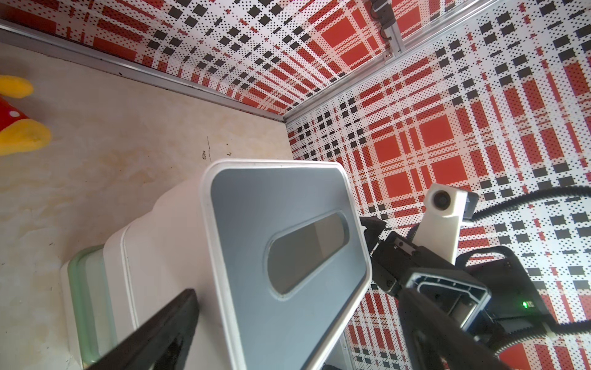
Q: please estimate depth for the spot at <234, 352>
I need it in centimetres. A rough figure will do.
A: 8
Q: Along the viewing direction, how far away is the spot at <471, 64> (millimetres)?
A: 554
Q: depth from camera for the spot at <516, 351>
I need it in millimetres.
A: 530
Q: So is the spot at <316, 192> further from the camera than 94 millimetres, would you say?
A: Yep
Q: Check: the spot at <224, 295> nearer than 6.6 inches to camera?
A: Yep
